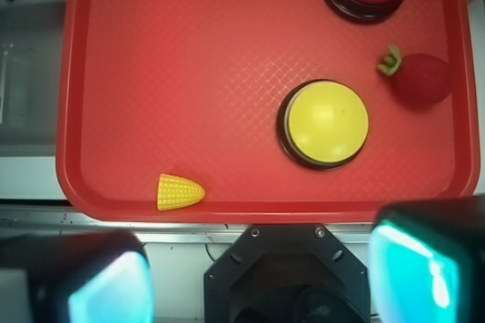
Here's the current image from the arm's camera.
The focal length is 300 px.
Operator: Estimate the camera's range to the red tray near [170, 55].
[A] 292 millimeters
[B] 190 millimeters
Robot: [A]
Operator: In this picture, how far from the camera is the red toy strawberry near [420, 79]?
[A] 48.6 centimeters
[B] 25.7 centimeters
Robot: [B]
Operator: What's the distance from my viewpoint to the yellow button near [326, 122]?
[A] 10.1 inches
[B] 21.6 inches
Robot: [A]
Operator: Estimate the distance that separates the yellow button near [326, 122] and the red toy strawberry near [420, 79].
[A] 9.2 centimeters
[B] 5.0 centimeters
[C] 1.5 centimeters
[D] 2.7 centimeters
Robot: [A]
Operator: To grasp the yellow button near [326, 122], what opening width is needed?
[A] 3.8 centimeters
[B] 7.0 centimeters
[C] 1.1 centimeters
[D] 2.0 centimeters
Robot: [B]
